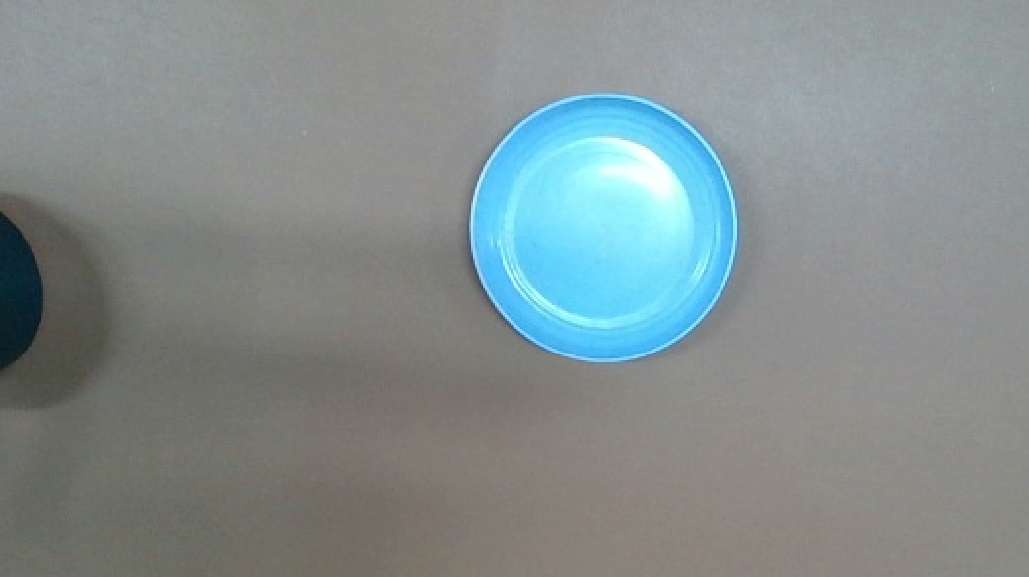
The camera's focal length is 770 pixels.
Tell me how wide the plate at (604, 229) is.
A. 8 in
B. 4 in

A. 8 in

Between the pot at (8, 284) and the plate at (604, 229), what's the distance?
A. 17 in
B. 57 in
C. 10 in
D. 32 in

A. 17 in

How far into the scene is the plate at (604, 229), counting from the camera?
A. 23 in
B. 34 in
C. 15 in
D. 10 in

A. 23 in

